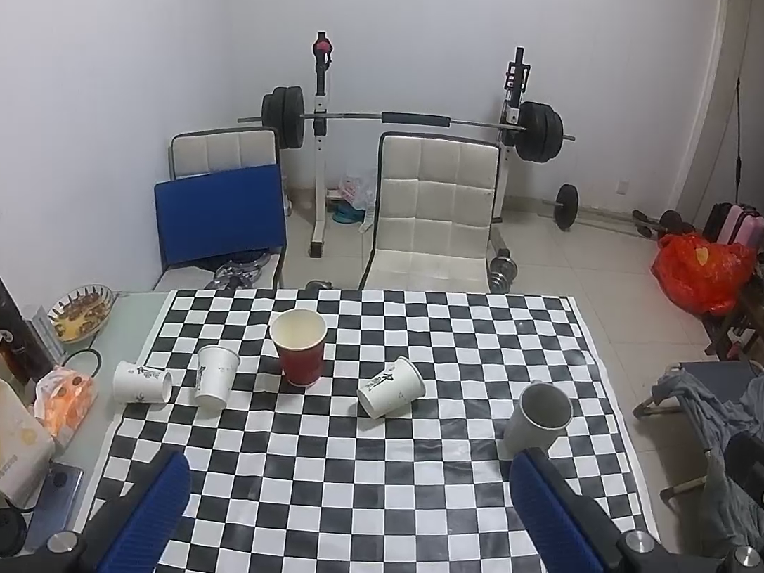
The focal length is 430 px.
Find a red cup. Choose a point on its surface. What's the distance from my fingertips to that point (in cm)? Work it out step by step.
Where the fingertips would meet: at (346, 443), depth ≈ 13.1 cm
Red cup: at (299, 347), depth ≈ 62.4 cm
Ahead = object depth − fingertip depth = 62.4 − 13.1 = 49.3 cm
Right of the fingertips ≈ -6.8 cm
Down from the fingertips ≈ -1.0 cm
Distance = √(ahead² + right² + down²) = √(49.3² + (-6.8)² + (-1.0)²) = 49.8 cm
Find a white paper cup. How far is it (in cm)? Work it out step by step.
Pixel: (391, 388)
Opposite edges: (363, 409), (418, 373)
Apparent size = √((418 − 363)² + (409 − 373)²) = 66 px
Real size ≈ 9.8 cm
Distance from the camera = focal length × real size ÷ apparent size = 430 × 9.8 ÷ 66 = 63.8 cm
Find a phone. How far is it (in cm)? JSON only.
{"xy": [57, 504], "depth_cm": 52.0}
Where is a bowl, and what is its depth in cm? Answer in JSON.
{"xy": [85, 311], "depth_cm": 81.6}
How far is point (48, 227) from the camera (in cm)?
77.1
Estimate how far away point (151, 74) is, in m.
1.121
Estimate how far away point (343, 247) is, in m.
2.232
